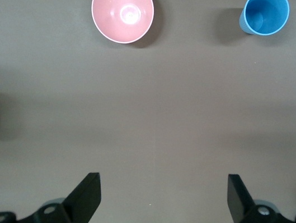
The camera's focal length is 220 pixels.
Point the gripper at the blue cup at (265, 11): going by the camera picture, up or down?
Up
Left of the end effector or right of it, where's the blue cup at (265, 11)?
Right
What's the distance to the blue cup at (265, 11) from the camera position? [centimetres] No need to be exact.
Approx. 47 cm
